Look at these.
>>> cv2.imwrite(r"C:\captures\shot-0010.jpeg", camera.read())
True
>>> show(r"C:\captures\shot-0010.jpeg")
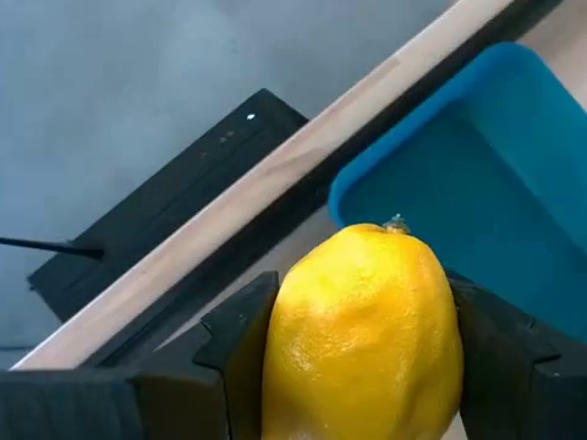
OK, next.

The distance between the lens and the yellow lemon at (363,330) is 7.2 cm.
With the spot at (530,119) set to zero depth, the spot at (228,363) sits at -14.7 cm.
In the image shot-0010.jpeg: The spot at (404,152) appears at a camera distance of 23.5 cm.
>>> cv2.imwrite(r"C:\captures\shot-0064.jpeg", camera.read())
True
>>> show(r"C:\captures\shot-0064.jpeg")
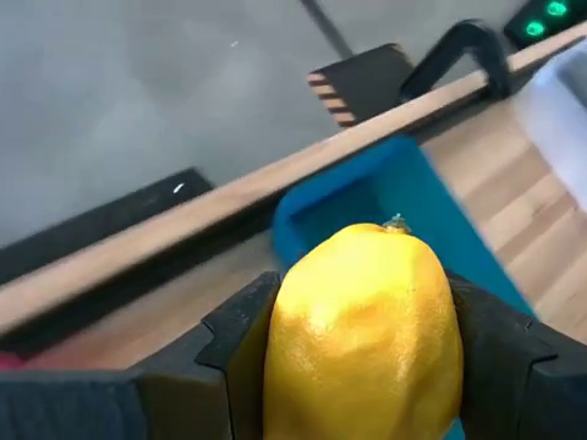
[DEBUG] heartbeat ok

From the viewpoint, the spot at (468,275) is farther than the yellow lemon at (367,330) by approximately 24.1 cm.
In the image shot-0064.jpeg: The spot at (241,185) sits 30.2 cm from the camera.
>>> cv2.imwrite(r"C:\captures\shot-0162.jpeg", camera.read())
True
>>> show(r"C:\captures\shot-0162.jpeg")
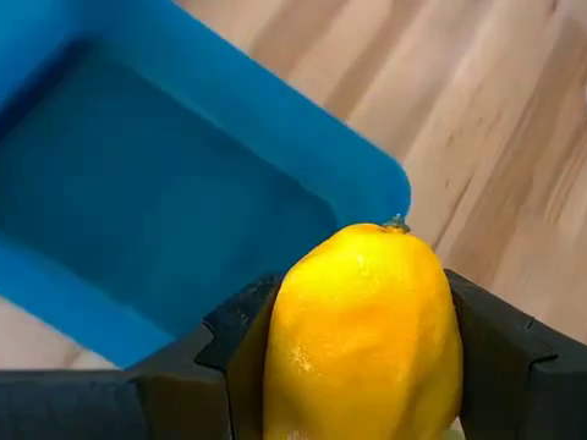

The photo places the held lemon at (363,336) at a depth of 7.2 cm.
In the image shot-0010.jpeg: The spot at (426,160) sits 23.5 cm from the camera.
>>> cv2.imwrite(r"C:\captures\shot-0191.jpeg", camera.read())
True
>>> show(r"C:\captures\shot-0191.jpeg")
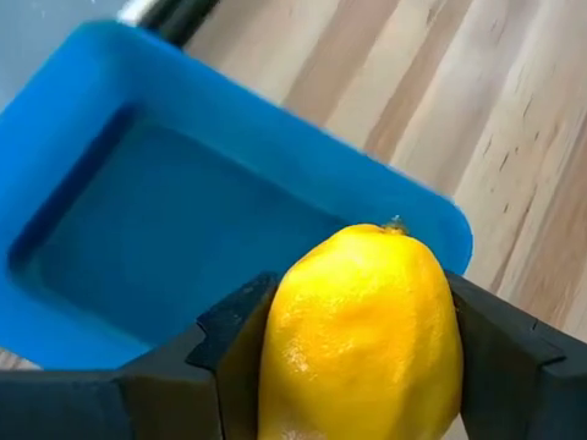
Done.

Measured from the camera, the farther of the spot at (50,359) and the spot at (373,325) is the spot at (50,359).
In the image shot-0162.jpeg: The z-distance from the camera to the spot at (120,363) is 13.6 cm.
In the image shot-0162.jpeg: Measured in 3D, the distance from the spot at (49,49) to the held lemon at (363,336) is 20.6 cm.
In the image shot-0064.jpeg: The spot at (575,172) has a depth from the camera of 40.5 cm.
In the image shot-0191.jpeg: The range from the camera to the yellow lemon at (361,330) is 7.2 cm.
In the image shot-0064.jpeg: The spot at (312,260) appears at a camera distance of 8.7 cm.
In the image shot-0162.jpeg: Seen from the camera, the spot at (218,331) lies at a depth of 7.0 cm.
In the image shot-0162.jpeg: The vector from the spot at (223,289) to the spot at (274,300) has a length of 12.6 cm.
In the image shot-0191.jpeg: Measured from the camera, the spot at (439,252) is 17.0 cm away.
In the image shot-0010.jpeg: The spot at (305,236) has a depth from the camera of 23.8 cm.
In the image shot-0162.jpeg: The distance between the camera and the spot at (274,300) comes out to 8.8 cm.
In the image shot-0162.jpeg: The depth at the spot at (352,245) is 8.3 cm.
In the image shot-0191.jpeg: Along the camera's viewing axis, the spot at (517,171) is 23.1 cm out.
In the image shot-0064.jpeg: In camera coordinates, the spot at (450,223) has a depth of 30.7 cm.
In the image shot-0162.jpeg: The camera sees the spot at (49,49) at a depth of 19.6 cm.
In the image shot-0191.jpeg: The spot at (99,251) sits 20.5 cm from the camera.
